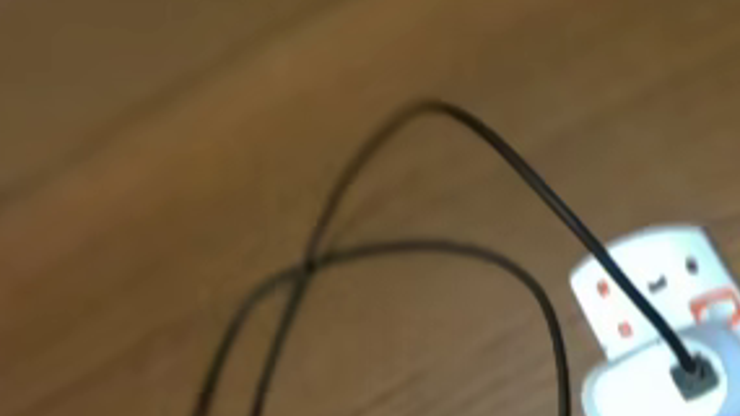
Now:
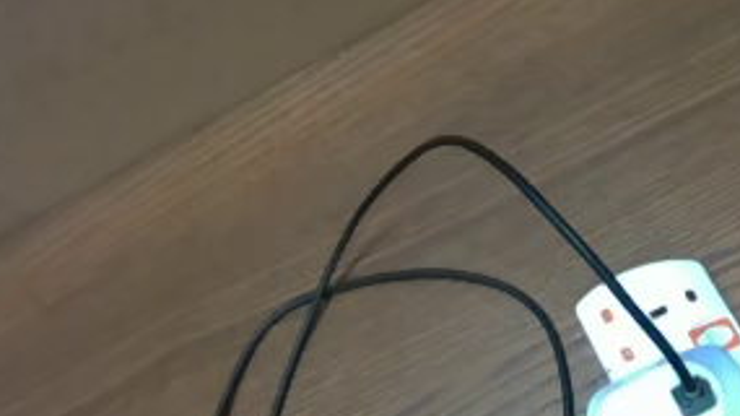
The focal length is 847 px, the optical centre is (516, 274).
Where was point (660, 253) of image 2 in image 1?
[663, 218]
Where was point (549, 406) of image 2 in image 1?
[543, 385]
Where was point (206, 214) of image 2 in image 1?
[187, 185]
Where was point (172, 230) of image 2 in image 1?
[152, 202]
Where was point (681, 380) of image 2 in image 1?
[679, 360]
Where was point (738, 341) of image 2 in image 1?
out of view
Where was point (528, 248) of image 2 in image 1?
[521, 217]
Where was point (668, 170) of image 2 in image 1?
[668, 132]
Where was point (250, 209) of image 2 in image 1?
[232, 179]
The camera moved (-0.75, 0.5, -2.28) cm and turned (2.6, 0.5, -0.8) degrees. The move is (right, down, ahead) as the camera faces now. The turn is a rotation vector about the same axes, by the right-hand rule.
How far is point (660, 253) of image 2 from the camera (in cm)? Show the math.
Match in image 1: (663, 218)
Lens distortion: small
Corrected for the turn = (663, 218) rotated by (-2.6, -0.5, 0.8) degrees = (656, 259)
Disparity in y = 259 - 253 = 6 px, too small to triangulate
Estimated depth ≈ 44.4 cm
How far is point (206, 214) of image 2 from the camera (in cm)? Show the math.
Match in image 1: (187, 185)
Lens distortion: small
Corrected for the turn = (187, 185) rotated by (-2.6, -0.5, 0.8) degrees = (181, 219)
Disparity in x = 181 - 206 = -25 px
Pixels from centre = 181 - 516 = -335 px
Depth = (focal length × move right - pixels from centre × move ahead) / disparity = (847 × (-0.75) - (-335) × (-2.28)) / (-25) = (-635.25 - 763.8) / (-25) = -1399.05 / (-25) = 56.0 cm
